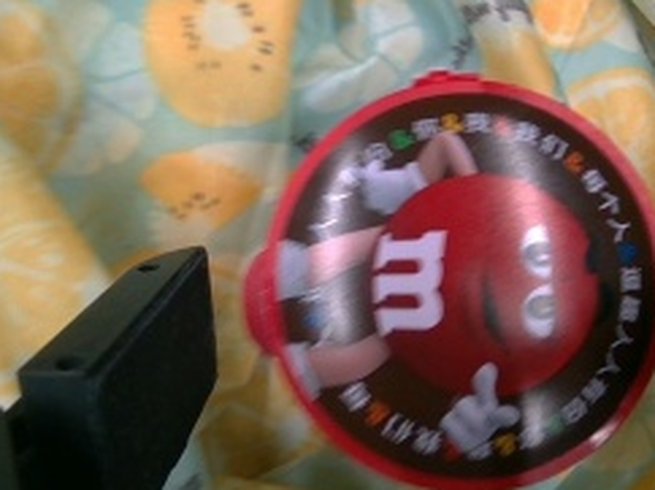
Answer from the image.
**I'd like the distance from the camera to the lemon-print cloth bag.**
14.5 cm

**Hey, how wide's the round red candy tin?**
5.7 cm

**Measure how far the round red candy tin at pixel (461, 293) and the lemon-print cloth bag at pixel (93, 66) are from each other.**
11.3 cm

